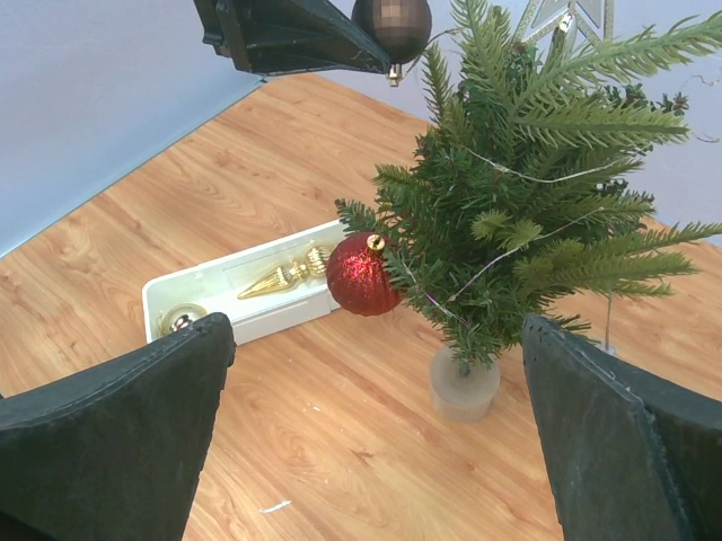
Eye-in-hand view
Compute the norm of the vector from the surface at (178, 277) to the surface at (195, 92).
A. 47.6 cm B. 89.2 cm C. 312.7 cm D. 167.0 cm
A.
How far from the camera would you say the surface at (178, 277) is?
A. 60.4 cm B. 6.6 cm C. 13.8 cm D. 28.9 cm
A.
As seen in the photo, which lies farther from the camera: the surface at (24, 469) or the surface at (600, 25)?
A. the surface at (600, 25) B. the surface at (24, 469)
A.
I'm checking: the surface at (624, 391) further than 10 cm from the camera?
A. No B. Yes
A.
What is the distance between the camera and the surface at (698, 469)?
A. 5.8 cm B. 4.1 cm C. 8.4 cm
A.
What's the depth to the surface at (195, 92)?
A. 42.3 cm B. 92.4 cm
B.
